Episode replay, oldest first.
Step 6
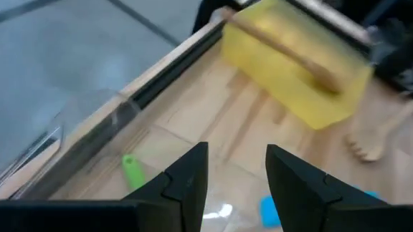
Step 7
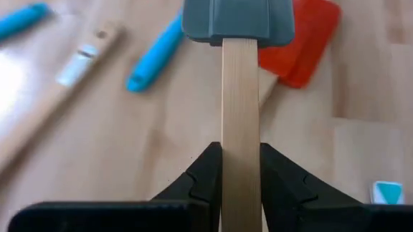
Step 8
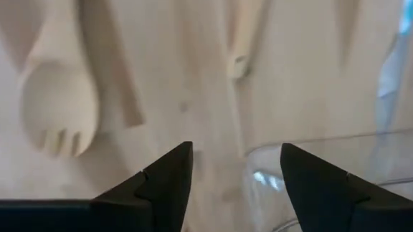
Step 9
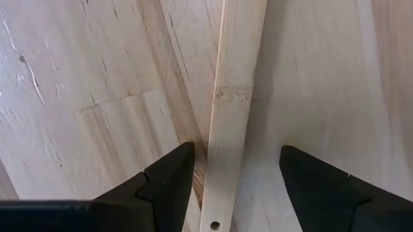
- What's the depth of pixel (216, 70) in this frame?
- I'd estimate 0.094 meters.
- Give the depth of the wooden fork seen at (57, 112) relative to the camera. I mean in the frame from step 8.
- The depth is 0.206 meters.
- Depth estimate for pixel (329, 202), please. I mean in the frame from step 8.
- It's about 0.067 meters away.
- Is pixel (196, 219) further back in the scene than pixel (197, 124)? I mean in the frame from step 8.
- yes
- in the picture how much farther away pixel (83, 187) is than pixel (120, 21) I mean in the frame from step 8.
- It's 0.055 meters deeper.
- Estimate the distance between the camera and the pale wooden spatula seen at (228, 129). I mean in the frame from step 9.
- Looks like 0.100 meters.
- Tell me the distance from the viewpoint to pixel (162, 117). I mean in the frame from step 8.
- Pixel (162, 117) sits about 0.222 meters away.
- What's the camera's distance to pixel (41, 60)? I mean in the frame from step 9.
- Somewhere near 0.106 meters.
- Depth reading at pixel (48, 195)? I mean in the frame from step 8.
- Somewhere near 0.245 meters.
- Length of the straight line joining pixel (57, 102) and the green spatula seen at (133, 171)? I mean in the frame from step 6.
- Approximately 1.105 meters.
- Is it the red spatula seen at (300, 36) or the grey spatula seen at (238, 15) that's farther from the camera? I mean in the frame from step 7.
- The red spatula, by depth.
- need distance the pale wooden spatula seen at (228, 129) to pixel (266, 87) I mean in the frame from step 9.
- They're about 0.025 meters apart.
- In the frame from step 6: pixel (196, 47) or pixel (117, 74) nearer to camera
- Pixel (196, 47), I think.
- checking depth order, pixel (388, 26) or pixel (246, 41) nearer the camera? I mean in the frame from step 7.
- Pixel (246, 41) is nearer the lens.
